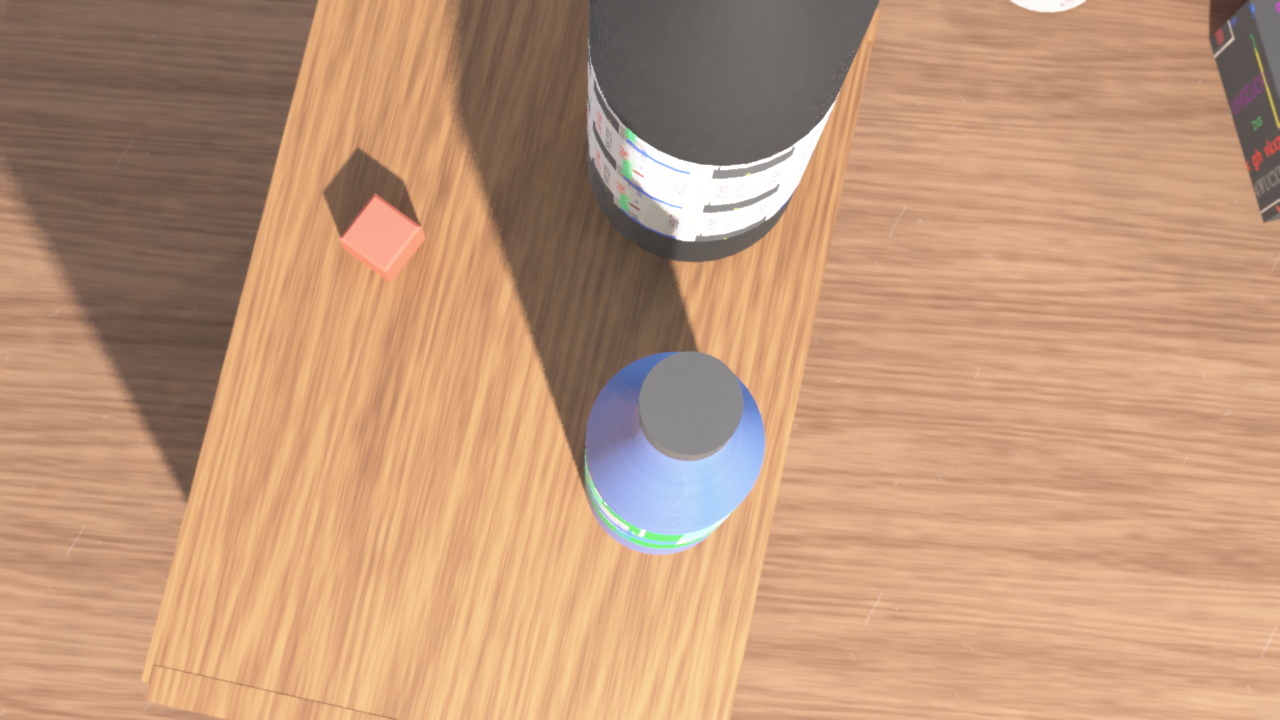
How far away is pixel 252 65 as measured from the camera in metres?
1.216

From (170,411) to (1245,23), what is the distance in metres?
0.691

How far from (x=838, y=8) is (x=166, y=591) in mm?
378

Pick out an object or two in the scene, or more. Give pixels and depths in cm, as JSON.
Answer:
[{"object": "bottle", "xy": [671, 451], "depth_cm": 55.8}]

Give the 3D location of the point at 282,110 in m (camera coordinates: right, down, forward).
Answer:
(-0.222, -0.155, 1.212)

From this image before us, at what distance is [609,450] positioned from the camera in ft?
2.067

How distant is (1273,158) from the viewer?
3.876 feet

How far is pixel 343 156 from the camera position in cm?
80.4

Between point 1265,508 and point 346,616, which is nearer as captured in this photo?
point 346,616

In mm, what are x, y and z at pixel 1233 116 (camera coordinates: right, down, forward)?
(374, -153, 1227)

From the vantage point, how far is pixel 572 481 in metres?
0.786

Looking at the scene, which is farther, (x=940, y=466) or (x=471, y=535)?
(x=940, y=466)

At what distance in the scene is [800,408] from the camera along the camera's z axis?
1192mm

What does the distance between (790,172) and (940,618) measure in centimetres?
54.2

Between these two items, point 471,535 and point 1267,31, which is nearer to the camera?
point 471,535

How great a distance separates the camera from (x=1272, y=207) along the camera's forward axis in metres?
1.200

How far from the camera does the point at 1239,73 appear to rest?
120.2 centimetres

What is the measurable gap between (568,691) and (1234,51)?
2.186ft
